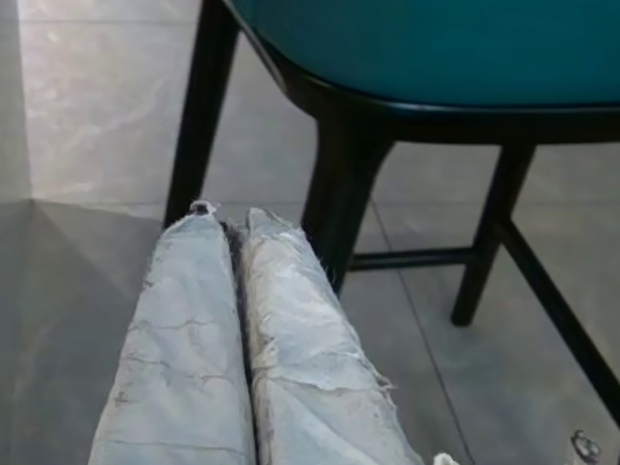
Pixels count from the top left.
Input: So how far away from us is pixel <603, 312> in this picture?
A. 694.6 cm
B. 392.7 cm
C. 222.1 cm
D. 125.6 cm
Output: D
Input: Measure how far pixel <461, 227> and pixel <111, 332> are from each other.
A. 33.7 cm
B. 55.7 cm
Output: B
Input: From where this photo was taken, how far away is pixel <352, 140>?
A. 28.2 cm
B. 54.0 cm
Output: B
